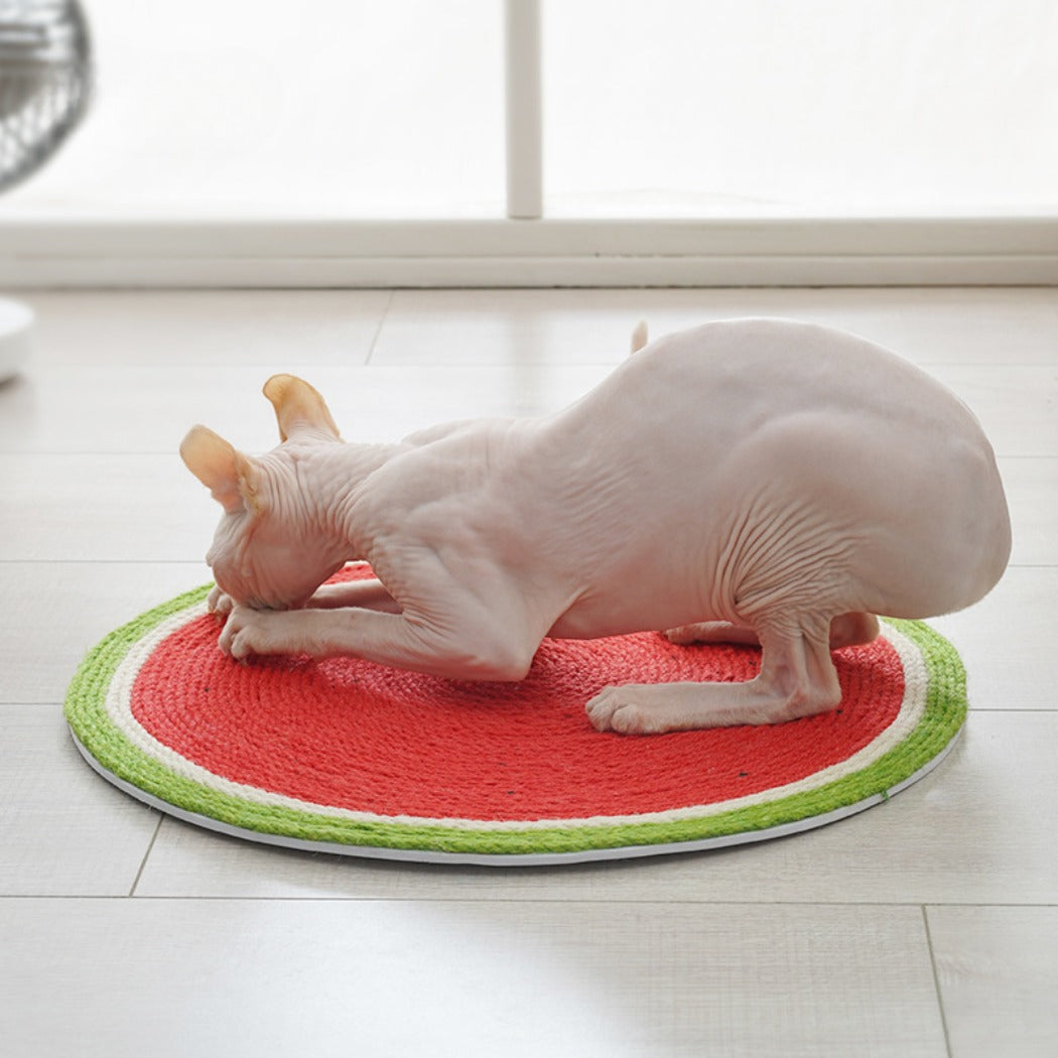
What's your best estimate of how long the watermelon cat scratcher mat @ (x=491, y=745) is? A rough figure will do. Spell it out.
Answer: forty-six centimetres
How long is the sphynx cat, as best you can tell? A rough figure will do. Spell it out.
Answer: forty-two centimetres
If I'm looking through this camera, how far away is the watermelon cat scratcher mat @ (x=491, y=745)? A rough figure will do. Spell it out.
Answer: one hundred thirty-five centimetres
